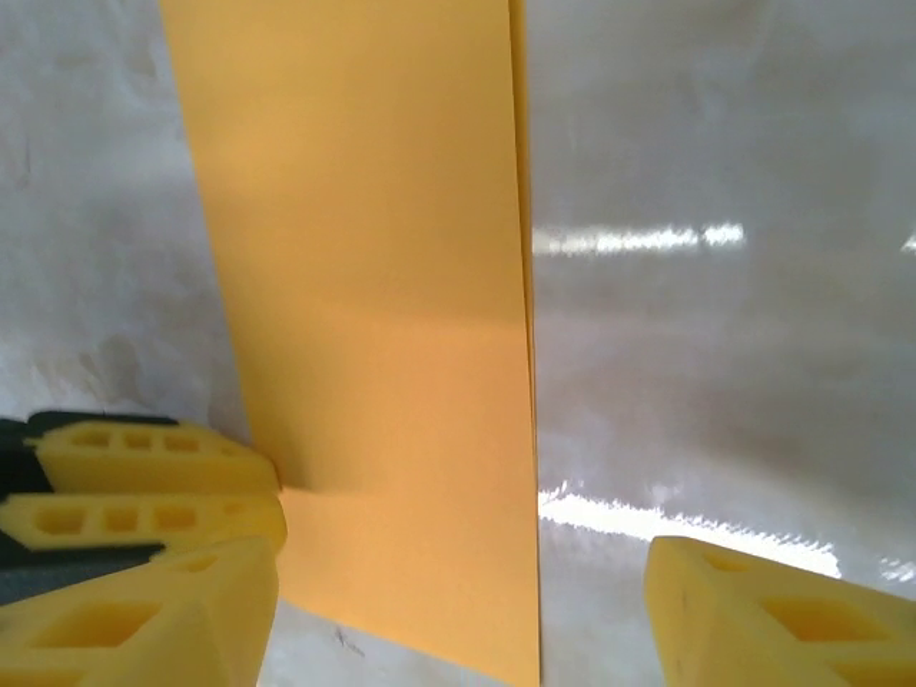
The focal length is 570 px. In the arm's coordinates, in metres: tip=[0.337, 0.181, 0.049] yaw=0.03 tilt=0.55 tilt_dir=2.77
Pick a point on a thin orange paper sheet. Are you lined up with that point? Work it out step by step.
Thin orange paper sheet: at (351, 122)
Where the gripper would land: (550, 465)
Error right in the picture ≈ -0.051 m
Error up in the picture ≈ 0.077 m
Picture right, in the arm's axes = (cos(yaw), sin(yaw)) = (cos(0.03), sin(0.03)) = (1.000, 0.030)
Picture up, in the arm's axes = (-sin(yaw), cos(yaw)) = (-0.030, 1.000)
Move = error right * picture right + error up * picture up = -0.051 * (1.000, 0.030) + 0.077 * (-0.030, 1.000) = (-0.053, 0.075) m
Target = tip + move = (0.337, 0.181) + (-0.053, 0.075) = (0.284, 0.256) m
Distance to move = sqrt((-0.053)^2 + 0.075^2) = 0.092 m
Lined up (within 0.02 m)? 0.092 >= 0.02, so no
